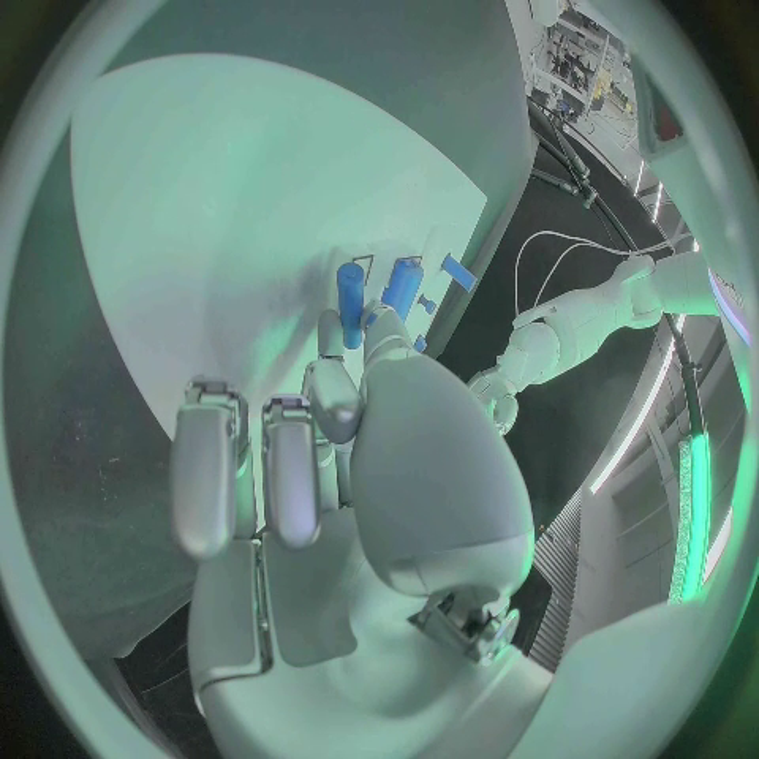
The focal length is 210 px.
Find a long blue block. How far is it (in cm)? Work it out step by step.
Pixel: (399, 285)
Edges: (389, 280), (417, 292)
Apparent size = sqrt((417 - 389)**2 + (292 - 280)**2) = 30 px
Physical size ~ 2.2 cm
Distance = focal length * physical size / apparent size = 210 * 2.2 / 30 = 15.4 cm
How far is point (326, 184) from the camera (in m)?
0.082
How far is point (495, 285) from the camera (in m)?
0.596
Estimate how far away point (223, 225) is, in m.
0.060
